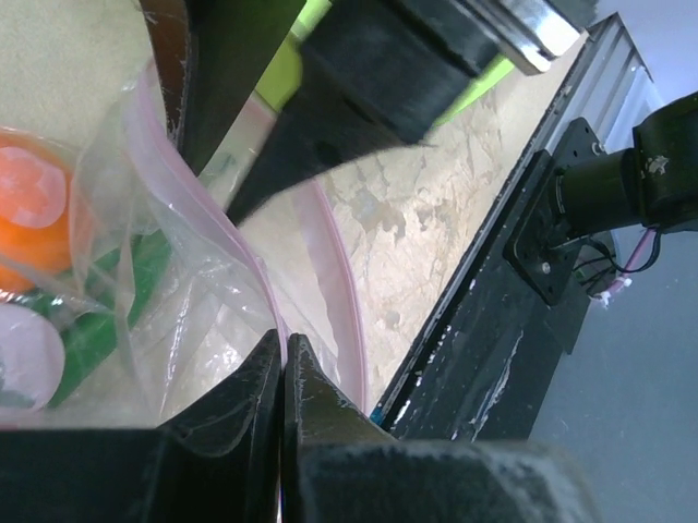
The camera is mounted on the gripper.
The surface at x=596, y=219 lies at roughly 40.4 centimetres from the camera.
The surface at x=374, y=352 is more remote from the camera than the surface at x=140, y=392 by 9.5 centimetres.
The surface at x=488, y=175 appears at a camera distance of 39.9 centimetres.
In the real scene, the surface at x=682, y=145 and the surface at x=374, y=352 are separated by 26.9 centimetres, point to point.
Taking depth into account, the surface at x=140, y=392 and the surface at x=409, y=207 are 21.5 centimetres apart.
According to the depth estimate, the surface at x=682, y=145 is 35.5 centimetres from the camera.
